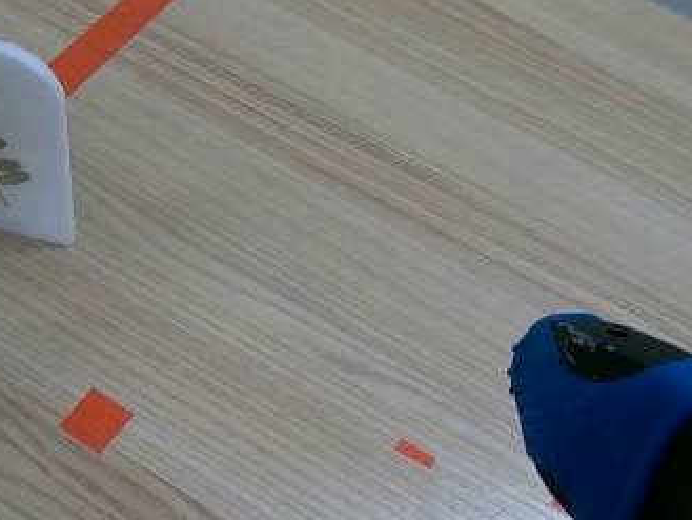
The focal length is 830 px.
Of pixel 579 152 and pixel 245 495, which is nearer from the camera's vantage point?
pixel 245 495

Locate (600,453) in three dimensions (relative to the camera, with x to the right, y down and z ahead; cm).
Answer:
(3.0, 2.3, 10.1)

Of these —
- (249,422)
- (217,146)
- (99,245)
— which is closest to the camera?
(249,422)

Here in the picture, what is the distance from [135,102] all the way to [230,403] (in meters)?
0.154

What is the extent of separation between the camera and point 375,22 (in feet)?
1.472

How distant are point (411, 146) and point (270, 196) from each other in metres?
0.079

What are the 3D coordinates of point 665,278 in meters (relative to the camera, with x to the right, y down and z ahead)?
(0.148, 0.009, 0.401)

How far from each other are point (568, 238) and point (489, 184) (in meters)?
0.045

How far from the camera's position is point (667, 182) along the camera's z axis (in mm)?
436

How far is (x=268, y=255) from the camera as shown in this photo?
1.157 ft

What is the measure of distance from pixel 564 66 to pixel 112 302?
0.280m

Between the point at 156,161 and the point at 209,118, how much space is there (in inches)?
1.42

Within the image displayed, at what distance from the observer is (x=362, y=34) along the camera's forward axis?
0.441 meters

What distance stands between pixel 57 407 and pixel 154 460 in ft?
0.135

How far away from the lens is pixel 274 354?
1.076ft

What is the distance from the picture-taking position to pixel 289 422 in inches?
12.37

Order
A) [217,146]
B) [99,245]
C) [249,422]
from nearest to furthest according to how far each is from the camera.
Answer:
1. [249,422]
2. [99,245]
3. [217,146]

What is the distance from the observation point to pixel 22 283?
0.316 meters

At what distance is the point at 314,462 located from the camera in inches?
12.13

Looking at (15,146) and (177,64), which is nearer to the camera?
(15,146)

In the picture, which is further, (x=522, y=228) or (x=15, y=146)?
(x=522, y=228)

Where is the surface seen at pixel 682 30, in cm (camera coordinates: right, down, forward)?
(19.3, -13.2, 50.6)

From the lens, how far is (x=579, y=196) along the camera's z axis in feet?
1.365
